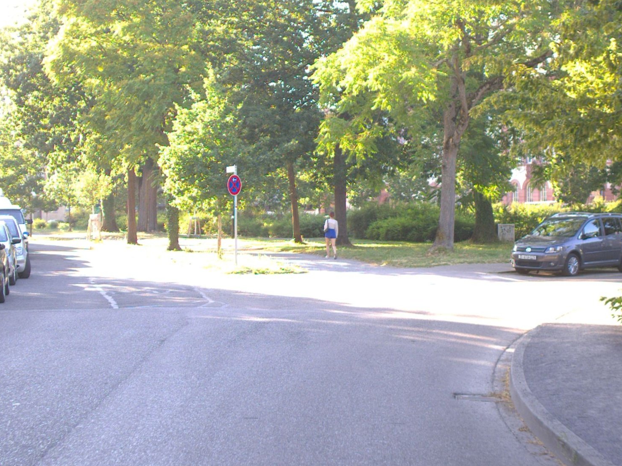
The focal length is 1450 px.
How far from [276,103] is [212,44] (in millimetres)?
3818

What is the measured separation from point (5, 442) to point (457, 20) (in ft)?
115

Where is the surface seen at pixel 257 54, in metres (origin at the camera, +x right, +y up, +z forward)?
(-2.58, 8.55, 69.75)

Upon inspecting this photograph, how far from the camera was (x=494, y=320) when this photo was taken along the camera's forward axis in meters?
22.3

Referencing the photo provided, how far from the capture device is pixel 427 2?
42.6 metres

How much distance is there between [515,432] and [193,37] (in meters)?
49.2

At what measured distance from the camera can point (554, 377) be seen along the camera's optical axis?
13.9 meters

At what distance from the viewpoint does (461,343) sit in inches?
731

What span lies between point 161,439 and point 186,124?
50163 mm

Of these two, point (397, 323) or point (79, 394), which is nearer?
point (79, 394)

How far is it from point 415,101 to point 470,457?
1539 inches

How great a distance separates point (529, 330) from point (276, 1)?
4067 cm

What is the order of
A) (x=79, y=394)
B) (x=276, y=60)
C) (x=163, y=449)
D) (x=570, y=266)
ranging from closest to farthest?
(x=163, y=449) < (x=79, y=394) < (x=570, y=266) < (x=276, y=60)

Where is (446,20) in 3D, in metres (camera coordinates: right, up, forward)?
(3.84, 5.98, 41.26)

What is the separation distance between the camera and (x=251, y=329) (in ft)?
64.3

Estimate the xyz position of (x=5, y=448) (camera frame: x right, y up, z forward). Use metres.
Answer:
(-2.00, -1.41, 9.50)

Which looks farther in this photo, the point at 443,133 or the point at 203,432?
the point at 443,133

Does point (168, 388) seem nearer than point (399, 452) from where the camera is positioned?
No

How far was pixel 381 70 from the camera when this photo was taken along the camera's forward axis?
41.0m

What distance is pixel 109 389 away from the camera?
12.8 metres

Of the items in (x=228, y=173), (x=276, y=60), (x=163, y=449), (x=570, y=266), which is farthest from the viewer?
(x=276, y=60)

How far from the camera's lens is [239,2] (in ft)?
194

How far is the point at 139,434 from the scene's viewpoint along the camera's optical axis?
10058 mm
